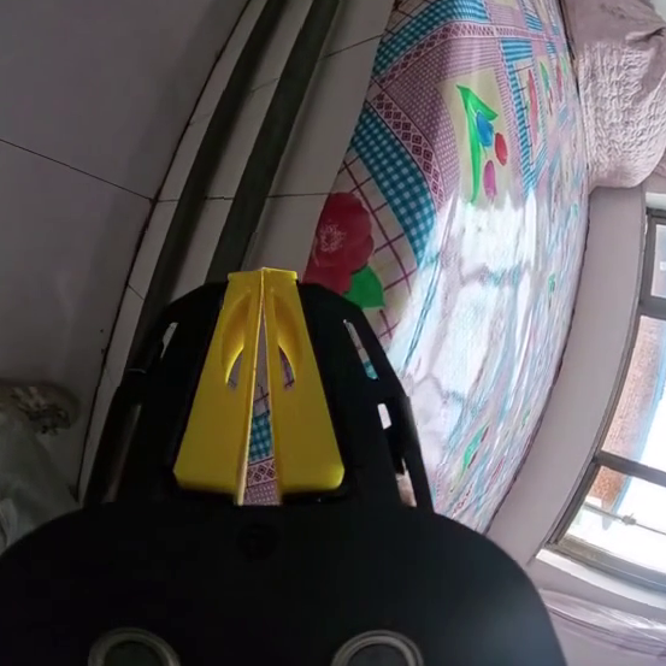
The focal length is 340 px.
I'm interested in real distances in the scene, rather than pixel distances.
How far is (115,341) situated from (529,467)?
7.566 ft

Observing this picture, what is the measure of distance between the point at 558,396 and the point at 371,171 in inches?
83.14

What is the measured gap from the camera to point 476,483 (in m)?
0.859

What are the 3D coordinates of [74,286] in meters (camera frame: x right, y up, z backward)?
(-0.705, 0.109, -0.741)

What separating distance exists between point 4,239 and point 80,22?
0.637 meters

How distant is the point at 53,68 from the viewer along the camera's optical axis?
1.564ft

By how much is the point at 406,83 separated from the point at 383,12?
0.655 feet

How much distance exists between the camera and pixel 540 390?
1.335 metres

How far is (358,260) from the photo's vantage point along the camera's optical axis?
0.305 metres

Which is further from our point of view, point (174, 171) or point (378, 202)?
point (174, 171)

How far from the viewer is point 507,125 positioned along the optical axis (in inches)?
16.14

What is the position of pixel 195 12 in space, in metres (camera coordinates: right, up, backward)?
(-0.384, 0.989, -0.677)

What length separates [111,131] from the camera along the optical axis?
2.191 ft

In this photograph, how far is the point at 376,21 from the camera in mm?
356

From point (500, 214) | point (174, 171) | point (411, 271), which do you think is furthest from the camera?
point (174, 171)

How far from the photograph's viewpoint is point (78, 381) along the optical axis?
829mm

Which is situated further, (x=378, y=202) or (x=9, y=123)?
(x=9, y=123)

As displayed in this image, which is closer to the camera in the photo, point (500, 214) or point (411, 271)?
point (411, 271)

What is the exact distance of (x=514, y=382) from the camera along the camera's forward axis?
31.03 inches

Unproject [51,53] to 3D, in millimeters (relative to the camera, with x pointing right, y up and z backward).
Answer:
(-695, 700, -453)

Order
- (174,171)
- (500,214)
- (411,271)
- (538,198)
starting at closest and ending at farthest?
(411,271), (500,214), (538,198), (174,171)

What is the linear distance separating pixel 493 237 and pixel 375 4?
39.5 cm

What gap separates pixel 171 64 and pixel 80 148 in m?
0.382
